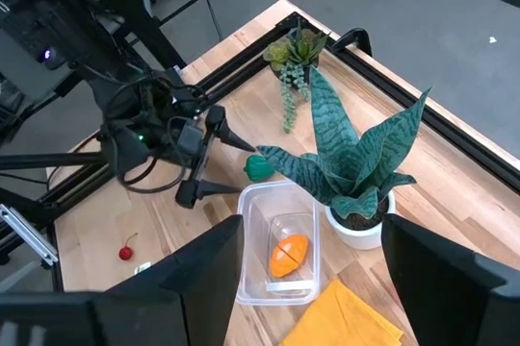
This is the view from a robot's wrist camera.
Operator: Camera's-eye view: which sideways move, left or right, would carry the gripper clear of the green plant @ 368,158? Format: JSON
Robot: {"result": "left"}
Operator: If a hand at the photo's centre retreats from the white pot @ 361,239, does it go left or right? Format: JSON
Robot: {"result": "left"}
Operator: Which edge of the photo, right or left, is the green plant nearer to? Format: JSON
Robot: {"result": "right"}
